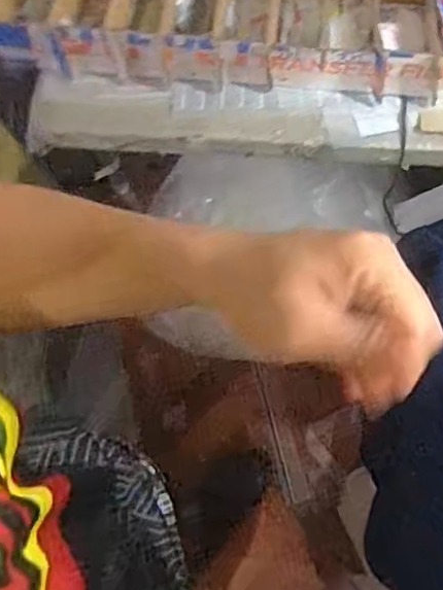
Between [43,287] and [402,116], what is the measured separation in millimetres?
509

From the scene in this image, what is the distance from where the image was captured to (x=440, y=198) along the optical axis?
772 mm

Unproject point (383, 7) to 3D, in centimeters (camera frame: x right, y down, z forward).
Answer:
(21.4, -38.2, 73.4)

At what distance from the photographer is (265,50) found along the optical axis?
678 millimetres

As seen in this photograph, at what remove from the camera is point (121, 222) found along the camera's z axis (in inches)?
13.50

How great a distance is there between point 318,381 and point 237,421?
19.0cm

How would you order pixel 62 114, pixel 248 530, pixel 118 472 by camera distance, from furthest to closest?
1. pixel 248 530
2. pixel 62 114
3. pixel 118 472

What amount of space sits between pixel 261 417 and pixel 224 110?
793 mm

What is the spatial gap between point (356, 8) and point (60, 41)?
15.04 inches

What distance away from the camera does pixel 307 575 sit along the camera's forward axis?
4.146ft

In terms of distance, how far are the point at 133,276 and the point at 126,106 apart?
1.581 ft

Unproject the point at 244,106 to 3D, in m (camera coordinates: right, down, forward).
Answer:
(0.027, -0.235, 0.730)

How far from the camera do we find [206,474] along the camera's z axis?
1.357m

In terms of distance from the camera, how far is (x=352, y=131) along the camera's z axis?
707 millimetres

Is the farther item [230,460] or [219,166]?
[230,460]

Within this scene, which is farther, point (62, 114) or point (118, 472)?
point (62, 114)

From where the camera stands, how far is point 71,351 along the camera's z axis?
1452 mm

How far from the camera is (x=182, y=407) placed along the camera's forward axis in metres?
1.399

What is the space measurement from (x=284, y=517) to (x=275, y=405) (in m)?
0.208

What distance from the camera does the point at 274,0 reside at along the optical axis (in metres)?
0.720

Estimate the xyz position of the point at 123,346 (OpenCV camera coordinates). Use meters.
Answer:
(-0.209, 0.100, 1.440)

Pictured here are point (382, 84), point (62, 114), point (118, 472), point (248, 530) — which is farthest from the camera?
point (248, 530)
